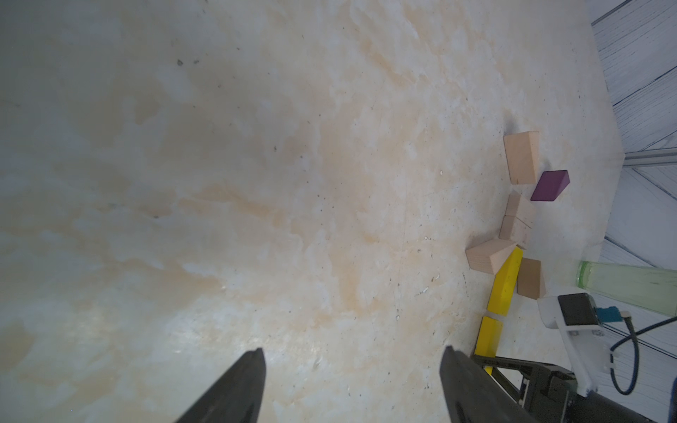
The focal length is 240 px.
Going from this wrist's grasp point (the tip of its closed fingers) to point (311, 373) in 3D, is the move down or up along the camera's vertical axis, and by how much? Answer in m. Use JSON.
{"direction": "down", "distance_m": 0.060}

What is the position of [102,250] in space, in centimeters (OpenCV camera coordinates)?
(-11.7, 1.3, 11.4)

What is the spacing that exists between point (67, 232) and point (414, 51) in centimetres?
25.5

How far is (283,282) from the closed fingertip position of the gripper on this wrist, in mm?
81

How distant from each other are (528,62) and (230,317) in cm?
43.7

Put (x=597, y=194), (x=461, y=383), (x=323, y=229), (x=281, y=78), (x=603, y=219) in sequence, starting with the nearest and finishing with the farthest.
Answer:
(x=461, y=383) < (x=281, y=78) < (x=323, y=229) < (x=597, y=194) < (x=603, y=219)

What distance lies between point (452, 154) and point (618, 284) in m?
0.51

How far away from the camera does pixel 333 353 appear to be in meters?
0.19

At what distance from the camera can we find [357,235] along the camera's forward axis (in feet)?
0.64

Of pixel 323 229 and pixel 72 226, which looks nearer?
pixel 72 226

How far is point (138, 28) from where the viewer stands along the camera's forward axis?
113 mm

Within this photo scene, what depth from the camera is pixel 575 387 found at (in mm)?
230

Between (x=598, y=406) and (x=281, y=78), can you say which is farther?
(x=598, y=406)

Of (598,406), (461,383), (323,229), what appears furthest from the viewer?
(598,406)

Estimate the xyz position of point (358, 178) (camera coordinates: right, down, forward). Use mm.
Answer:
(12, -31, 189)

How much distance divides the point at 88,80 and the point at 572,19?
597mm

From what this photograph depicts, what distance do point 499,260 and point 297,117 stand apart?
25.8cm

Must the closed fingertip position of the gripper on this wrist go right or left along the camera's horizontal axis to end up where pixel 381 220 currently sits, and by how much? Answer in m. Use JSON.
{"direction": "right", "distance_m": 0.032}

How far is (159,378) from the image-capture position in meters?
0.13

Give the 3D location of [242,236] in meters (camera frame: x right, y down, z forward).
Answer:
(-0.063, 0.009, 0.147)

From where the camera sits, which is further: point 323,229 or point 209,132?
point 323,229

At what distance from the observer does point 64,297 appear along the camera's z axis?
0.11 metres

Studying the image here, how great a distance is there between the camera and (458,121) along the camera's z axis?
0.25 metres

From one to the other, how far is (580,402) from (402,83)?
32.1cm

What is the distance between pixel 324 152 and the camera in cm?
17.1

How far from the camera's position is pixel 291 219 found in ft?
0.54

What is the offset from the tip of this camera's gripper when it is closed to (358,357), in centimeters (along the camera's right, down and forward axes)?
(1.3, 6.1, 11.2)
